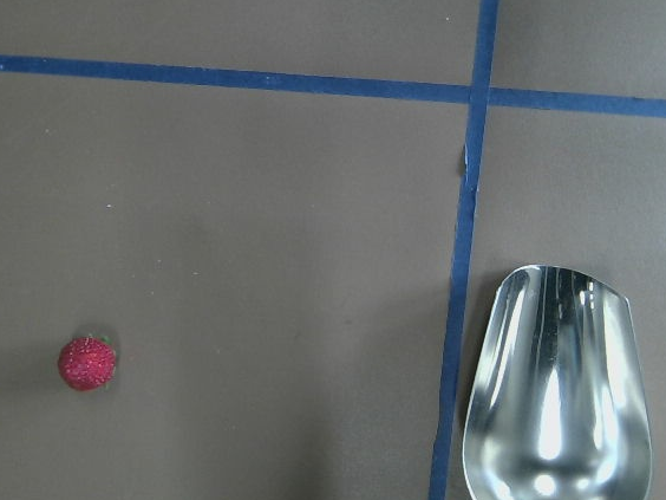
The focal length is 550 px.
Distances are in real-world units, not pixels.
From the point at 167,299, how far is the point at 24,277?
9.2cm

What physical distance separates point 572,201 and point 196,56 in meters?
0.23

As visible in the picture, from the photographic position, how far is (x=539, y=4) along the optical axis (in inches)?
12.04

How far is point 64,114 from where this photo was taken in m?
0.33

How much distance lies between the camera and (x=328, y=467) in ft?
1.09

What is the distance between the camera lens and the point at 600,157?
0.31m

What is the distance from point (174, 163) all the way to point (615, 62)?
0.848 feet

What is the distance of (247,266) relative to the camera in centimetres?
32.7

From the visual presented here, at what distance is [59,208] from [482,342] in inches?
10.51

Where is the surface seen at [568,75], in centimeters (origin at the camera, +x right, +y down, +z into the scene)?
(13.2, -9.8, 30.7)

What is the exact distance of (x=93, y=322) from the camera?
0.34 meters

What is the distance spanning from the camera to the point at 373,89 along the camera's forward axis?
12.39 inches

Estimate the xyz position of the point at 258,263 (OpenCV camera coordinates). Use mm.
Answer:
(-45, 8, 326)

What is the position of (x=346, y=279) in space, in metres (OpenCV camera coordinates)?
(0.008, 0.018, 0.324)

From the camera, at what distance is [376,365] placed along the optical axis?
32.6cm

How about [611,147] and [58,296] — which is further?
[58,296]

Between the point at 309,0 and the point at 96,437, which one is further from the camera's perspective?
the point at 96,437

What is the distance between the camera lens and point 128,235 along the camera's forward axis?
0.33 m

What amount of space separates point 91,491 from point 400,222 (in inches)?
10.12

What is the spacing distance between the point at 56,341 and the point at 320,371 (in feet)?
0.55
